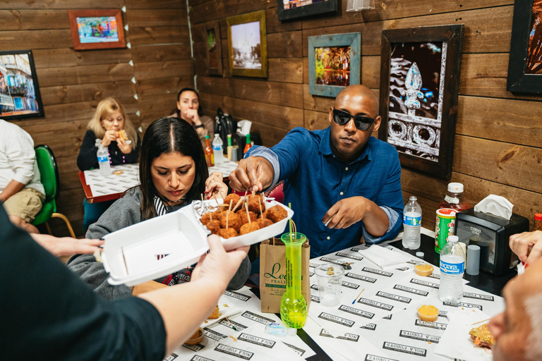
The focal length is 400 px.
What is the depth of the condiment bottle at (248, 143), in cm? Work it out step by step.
Edges: (247, 133), (244, 155)
Actual span: about 22.4 cm
Apparent span = sqrt((247 - 244)^2 + (155 - 133)^2) = 22 px
Distance from the camera = focal length * actual span / apparent span = 400 * 22.4 / 22 = 407.3 cm
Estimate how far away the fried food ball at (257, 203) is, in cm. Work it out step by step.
Edges: (257, 194), (257, 213)
Actual span: about 7.1 cm
Apparent span = 213 - 194 = 19 px
Distance from the camera = focal length * actual span / apparent span = 400 * 7.1 / 19 = 149.5 cm
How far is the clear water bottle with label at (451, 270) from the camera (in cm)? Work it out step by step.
Edges: (453, 235), (450, 304)
Actual span: about 26.8 cm
Apparent span = sqrt((453 - 450)^2 + (304 - 235)^2) = 69 px
Distance from the camera = focal length * actual span / apparent span = 400 * 26.8 / 69 = 155.4 cm
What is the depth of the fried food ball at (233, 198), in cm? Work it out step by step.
Edges: (235, 193), (226, 204)
Actual span: about 5.4 cm
Apparent span = sqrt((235 - 226)^2 + (204 - 193)^2) = 14 px
Distance from the camera = focal length * actual span / apparent span = 400 * 5.4 / 14 = 154.3 cm
